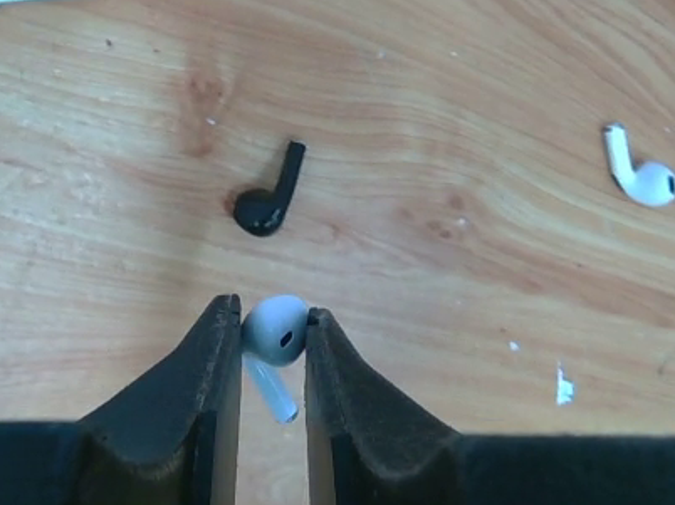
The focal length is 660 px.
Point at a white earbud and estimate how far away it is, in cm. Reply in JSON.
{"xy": [652, 183], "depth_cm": 22.6}
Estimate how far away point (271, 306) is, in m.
0.143
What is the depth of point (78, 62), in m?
0.196
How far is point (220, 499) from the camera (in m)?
0.085
